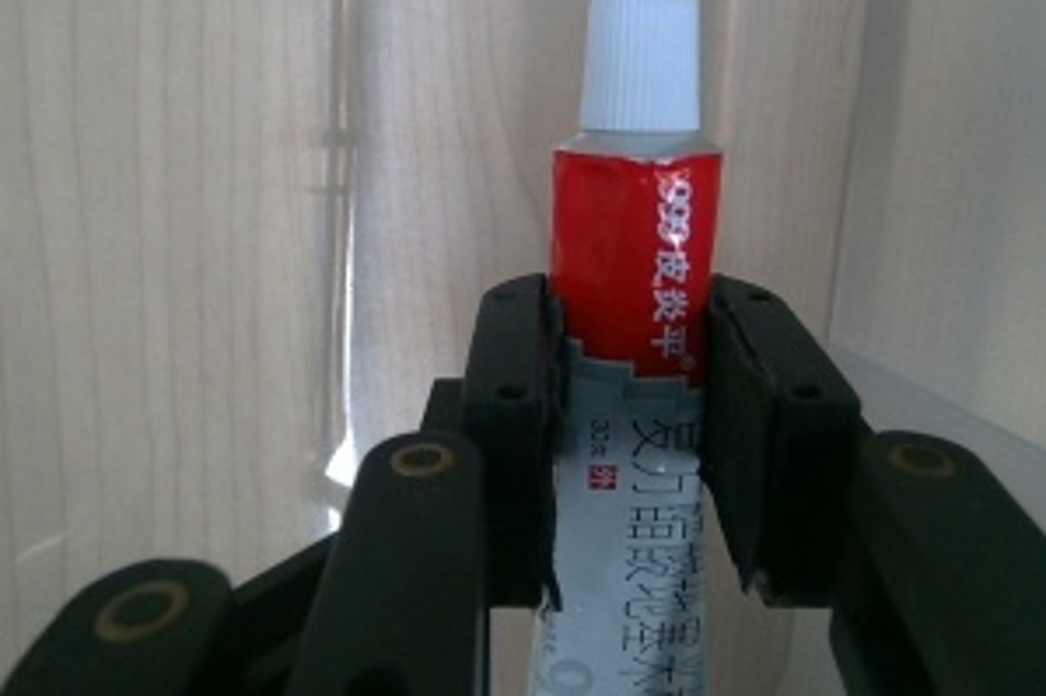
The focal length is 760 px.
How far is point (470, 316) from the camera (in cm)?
13.9
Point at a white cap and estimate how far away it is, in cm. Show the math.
Pixel: (641, 64)
Edge pixels: (585, 64), (697, 64)
Apparent size = 697 - 585 = 112 px
Physical size ≈ 1.4 cm
Depth = focal length × physical size / apparent size = 760 × 1.4 / 112 = 9.5 cm
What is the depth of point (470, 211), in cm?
13.6
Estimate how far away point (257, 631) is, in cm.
6.4
